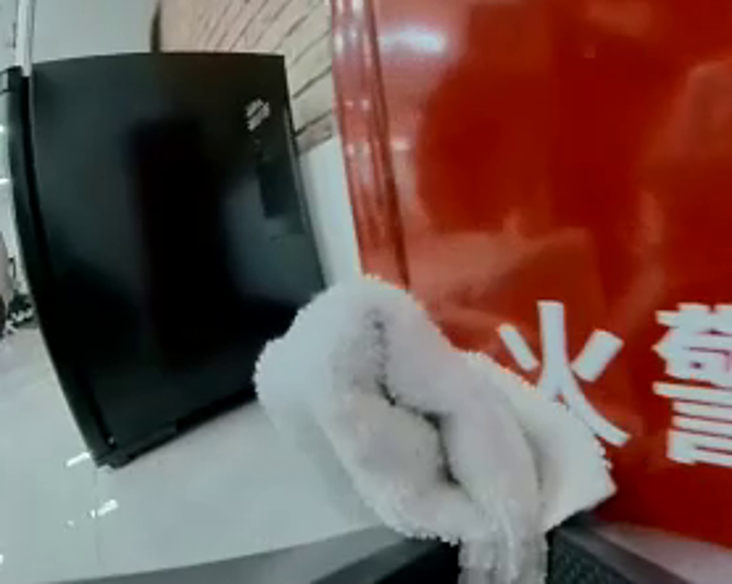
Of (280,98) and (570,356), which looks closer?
(570,356)

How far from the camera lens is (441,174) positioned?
10.4cm

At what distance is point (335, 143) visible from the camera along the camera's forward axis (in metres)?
0.564

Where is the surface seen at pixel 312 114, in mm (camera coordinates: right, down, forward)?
(-103, -301, 689)

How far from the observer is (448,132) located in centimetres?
9.9

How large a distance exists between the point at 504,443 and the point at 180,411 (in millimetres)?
562

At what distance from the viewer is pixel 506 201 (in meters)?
0.088

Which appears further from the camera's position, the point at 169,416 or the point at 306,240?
the point at 306,240

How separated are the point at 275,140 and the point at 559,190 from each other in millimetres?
591

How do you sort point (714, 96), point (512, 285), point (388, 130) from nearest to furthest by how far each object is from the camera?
point (714, 96)
point (512, 285)
point (388, 130)

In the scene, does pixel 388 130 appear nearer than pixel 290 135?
Yes

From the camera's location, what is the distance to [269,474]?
0.387 m

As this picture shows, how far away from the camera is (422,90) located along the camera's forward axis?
103 millimetres

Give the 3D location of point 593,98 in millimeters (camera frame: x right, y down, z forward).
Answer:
(41, -40, 65)

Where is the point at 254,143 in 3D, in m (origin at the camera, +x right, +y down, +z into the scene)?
(-0.167, -0.210, 0.587)

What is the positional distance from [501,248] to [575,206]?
0.023m

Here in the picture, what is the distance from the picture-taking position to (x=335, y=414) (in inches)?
3.36

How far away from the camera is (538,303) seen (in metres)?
0.087

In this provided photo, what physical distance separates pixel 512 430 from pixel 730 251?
5.9cm

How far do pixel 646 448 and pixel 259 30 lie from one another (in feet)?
3.271

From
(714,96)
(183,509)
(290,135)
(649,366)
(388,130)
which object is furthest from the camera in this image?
(290,135)

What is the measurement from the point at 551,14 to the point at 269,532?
0.361m

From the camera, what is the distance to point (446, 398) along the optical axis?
8.3 cm
